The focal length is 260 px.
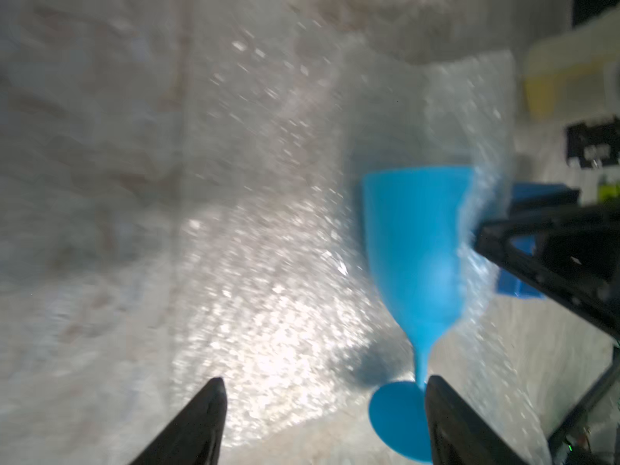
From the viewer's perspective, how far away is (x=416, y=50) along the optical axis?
0.204 metres

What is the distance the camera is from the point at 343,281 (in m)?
0.195

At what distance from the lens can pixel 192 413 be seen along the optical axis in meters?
0.076

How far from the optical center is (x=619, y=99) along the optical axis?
22.2 cm

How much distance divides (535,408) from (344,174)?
449 millimetres

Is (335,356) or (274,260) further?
(335,356)

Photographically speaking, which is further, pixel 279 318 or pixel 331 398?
pixel 331 398

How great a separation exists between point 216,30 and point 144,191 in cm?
9.1

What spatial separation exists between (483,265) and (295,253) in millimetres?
113

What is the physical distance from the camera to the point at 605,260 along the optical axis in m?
0.112

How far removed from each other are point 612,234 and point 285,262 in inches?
6.60

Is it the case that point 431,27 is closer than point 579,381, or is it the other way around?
point 431,27

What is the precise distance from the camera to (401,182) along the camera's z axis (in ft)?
0.475

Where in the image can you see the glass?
(412, 258)

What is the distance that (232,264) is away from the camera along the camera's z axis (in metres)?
0.161

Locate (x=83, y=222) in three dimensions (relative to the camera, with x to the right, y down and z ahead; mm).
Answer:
(-109, -4, 133)

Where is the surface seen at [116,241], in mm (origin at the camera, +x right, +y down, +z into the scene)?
(-98, 4, 139)

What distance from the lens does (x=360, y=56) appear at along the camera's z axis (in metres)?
0.184
